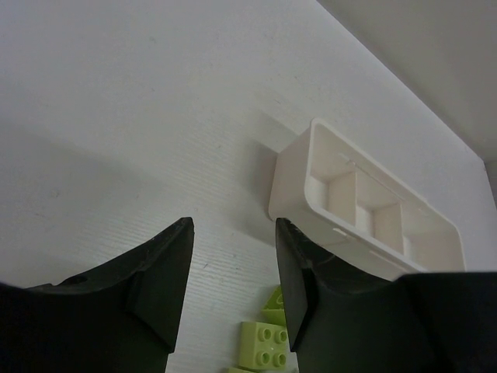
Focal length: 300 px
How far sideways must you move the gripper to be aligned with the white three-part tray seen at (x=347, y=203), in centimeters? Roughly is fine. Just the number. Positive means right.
11
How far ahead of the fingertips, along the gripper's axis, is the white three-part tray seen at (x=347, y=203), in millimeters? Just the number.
108
